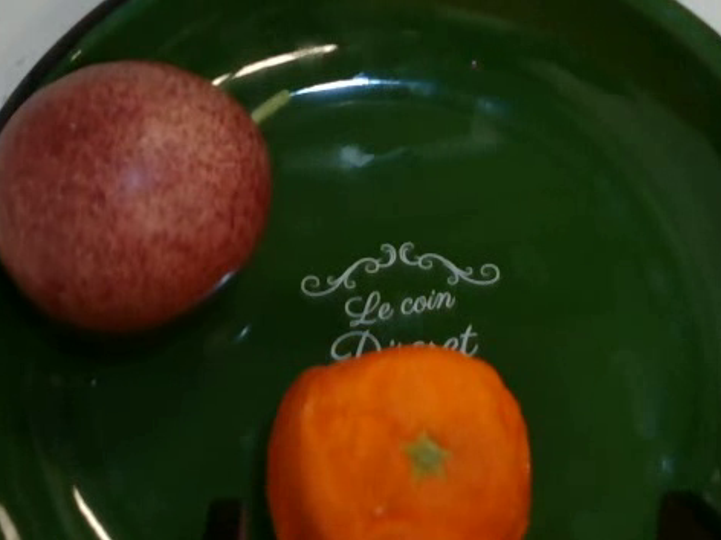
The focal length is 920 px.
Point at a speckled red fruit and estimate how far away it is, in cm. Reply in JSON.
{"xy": [129, 173], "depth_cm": 19.5}
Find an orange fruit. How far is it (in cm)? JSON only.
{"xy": [400, 461], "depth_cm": 19.3}
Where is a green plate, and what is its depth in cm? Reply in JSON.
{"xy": [526, 173], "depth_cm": 26.0}
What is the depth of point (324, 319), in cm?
24.9
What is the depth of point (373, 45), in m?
0.26
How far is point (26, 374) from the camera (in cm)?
23.3
